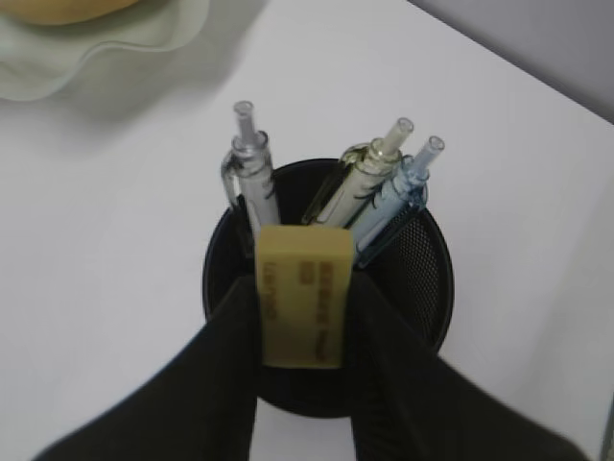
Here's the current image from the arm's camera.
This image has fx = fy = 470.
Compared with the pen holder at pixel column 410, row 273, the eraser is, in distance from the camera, closer.
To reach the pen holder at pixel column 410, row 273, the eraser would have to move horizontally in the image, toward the right.
